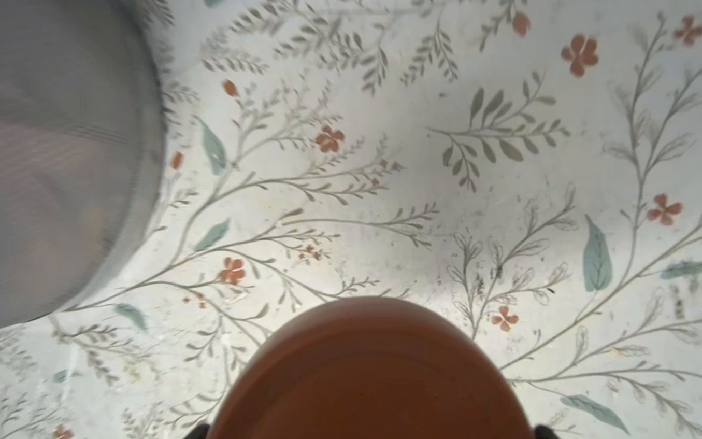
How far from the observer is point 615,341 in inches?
6.33

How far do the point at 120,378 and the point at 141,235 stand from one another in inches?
3.43

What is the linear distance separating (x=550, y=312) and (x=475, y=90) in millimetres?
113

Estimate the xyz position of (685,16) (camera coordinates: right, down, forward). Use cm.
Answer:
(15.7, -8.8, 15.9)

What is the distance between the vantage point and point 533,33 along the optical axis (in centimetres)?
17.4

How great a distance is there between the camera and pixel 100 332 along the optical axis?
0.230 meters

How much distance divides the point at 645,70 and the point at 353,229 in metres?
0.160

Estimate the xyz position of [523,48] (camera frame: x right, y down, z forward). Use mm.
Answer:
(87, -79, 175)

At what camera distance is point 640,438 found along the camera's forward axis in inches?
6.16

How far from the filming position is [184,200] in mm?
217

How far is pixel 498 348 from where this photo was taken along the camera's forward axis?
173 millimetres

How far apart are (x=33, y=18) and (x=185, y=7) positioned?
0.074 m

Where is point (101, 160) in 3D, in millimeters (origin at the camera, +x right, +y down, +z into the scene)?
(-123, -26, 186)

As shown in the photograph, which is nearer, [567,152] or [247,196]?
[567,152]

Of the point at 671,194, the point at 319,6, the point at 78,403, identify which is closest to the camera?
the point at 671,194

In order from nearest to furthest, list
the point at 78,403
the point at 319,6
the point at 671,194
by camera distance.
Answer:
the point at 671,194 < the point at 319,6 < the point at 78,403

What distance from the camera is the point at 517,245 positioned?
0.173 metres

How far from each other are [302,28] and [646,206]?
0.646 feet

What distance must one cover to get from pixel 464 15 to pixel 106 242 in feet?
0.728

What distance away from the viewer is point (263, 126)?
0.206 meters

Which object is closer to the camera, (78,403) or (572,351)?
(572,351)

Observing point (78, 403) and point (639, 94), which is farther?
point (78, 403)

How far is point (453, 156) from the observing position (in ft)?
0.594
